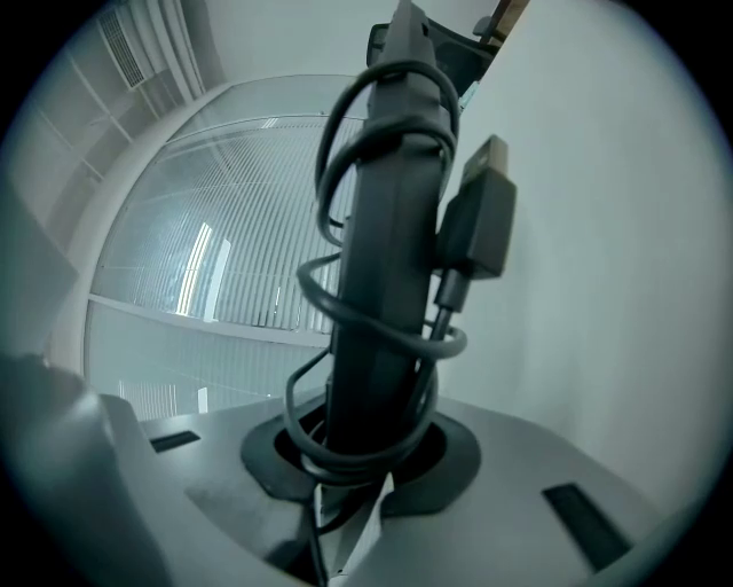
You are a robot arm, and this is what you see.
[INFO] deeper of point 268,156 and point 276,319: point 268,156
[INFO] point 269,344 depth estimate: 40.9 cm
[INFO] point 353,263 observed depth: 6.5 cm
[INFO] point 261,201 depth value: 49.2 cm
